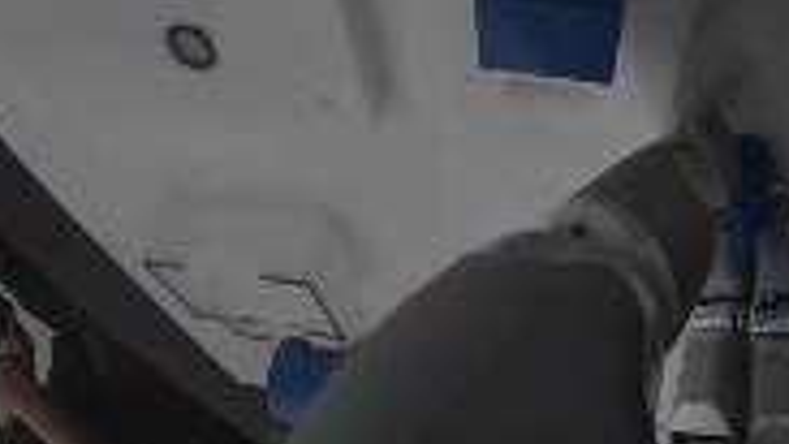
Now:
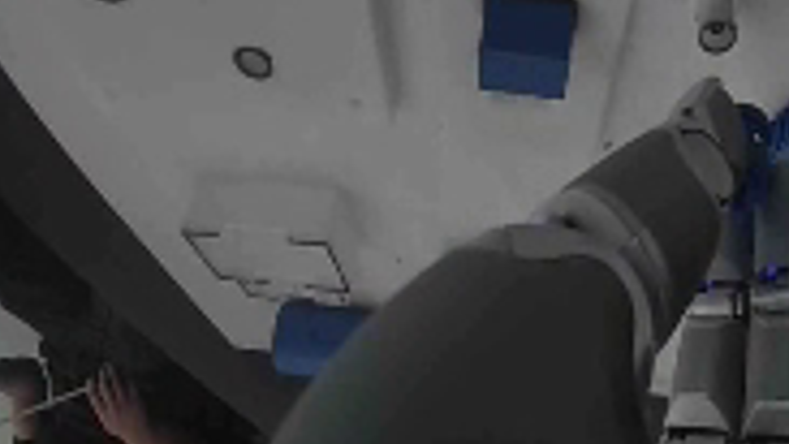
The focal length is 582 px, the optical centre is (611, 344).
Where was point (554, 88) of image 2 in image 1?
[597, 67]
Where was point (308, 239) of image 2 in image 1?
[286, 277]
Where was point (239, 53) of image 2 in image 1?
[173, 35]
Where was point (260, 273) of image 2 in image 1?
[242, 312]
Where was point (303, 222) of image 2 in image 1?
[283, 254]
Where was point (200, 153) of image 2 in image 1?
[158, 167]
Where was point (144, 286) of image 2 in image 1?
[136, 313]
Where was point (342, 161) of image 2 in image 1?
[325, 178]
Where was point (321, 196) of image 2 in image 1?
[303, 221]
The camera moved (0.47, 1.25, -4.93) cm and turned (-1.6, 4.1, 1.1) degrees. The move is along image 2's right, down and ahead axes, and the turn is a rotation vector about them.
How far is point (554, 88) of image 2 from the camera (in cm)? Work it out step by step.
Same point in image 1: (597, 67)
Lens distortion: too large to triangulate
Depth ≈ 12.9 cm
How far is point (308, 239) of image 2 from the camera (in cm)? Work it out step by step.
Same point in image 1: (286, 277)
Lens distortion: too large to triangulate
Depth ≈ 19.7 cm
